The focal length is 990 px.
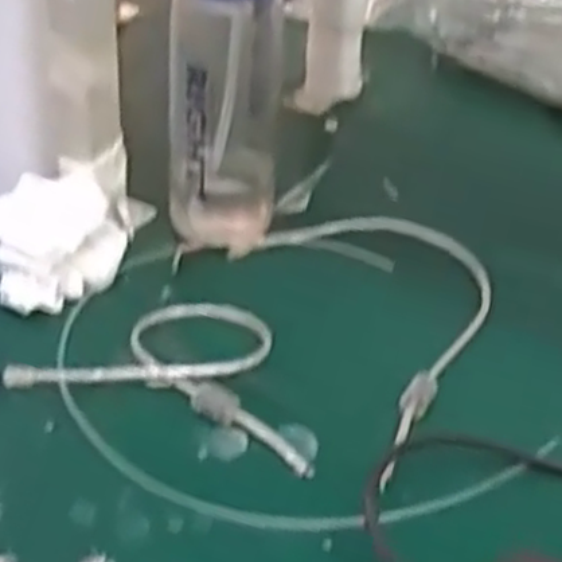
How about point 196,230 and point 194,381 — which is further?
point 196,230

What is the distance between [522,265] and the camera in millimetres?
686

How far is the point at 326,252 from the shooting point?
2.324 feet

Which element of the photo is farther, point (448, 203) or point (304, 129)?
point (304, 129)

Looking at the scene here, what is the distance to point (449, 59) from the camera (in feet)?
3.172

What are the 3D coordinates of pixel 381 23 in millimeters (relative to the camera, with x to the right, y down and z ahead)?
(106, -272, 1034)

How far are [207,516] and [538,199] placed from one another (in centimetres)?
40.0

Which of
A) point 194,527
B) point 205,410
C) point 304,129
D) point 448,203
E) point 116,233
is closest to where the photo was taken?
point 194,527

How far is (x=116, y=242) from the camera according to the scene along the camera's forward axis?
25.86 inches

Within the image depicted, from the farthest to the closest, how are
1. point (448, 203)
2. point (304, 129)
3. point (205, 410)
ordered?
point (304, 129)
point (448, 203)
point (205, 410)

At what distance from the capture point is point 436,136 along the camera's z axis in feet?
2.882

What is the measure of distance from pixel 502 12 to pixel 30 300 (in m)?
0.557

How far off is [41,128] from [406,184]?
29.4 centimetres

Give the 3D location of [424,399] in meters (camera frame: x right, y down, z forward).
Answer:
(0.083, 0.069, 0.576)

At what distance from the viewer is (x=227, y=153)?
0.697 meters

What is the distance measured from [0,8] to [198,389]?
28.8 centimetres

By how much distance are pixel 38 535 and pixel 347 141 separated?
18.91 inches

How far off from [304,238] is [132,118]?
0.308 metres

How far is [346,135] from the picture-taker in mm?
874

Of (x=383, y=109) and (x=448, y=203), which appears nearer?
(x=448, y=203)

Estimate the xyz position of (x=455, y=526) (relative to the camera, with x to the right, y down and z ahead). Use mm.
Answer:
(91, 128, 523)

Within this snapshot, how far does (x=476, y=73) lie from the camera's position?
963 mm

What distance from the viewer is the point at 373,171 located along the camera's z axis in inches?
31.63
